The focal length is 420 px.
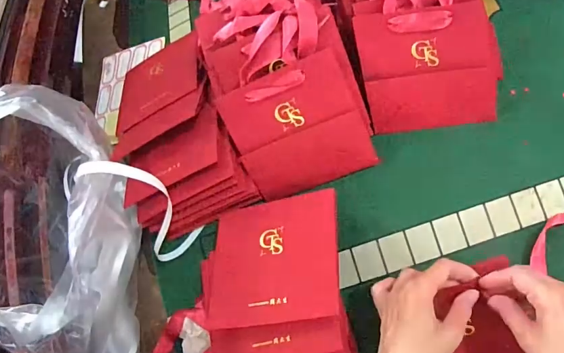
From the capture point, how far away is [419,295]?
1.065 feet

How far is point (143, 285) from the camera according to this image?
550 millimetres

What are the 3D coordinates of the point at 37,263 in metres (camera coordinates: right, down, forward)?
(-0.300, 0.086, 0.433)

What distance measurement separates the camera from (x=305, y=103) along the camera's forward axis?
44.7cm

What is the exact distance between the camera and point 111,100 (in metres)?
0.651

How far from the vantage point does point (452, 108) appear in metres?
0.430

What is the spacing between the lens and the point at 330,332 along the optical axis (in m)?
0.370

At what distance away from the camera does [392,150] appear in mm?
459

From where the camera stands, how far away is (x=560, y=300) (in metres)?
0.269

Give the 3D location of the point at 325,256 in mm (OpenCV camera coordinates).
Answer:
(42, 77, 401)

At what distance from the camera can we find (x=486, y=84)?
1.354 feet
